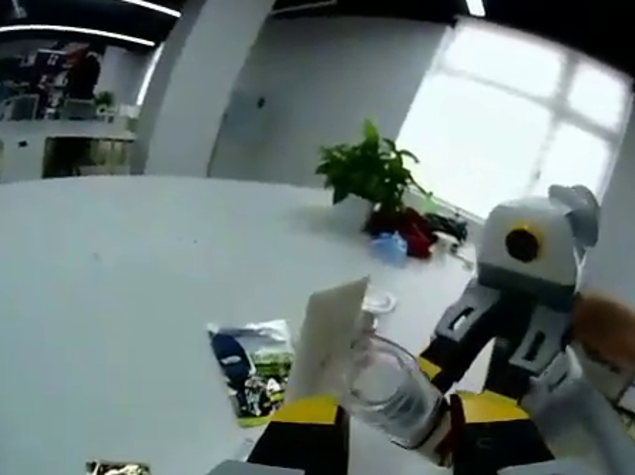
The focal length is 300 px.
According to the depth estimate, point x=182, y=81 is 2.15 m from the camera.
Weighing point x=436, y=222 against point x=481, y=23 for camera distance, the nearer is point x=436, y=222.
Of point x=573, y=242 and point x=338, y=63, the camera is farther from point x=338, y=63.
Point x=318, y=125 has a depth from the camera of 2.73 m.
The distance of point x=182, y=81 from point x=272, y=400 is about 2.65 m.
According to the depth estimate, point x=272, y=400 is 0.28 m from the camera.
